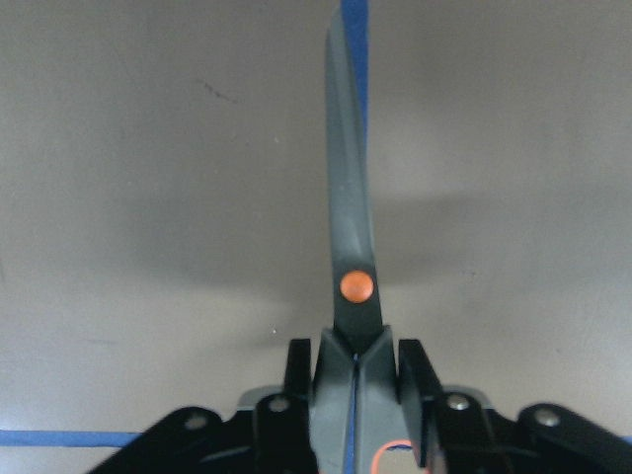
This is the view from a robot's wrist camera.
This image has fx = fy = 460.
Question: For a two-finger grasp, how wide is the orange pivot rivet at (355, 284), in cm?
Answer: Around 1.0 cm, I'd say.

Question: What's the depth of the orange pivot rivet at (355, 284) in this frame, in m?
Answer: Its depth is about 0.141 m.

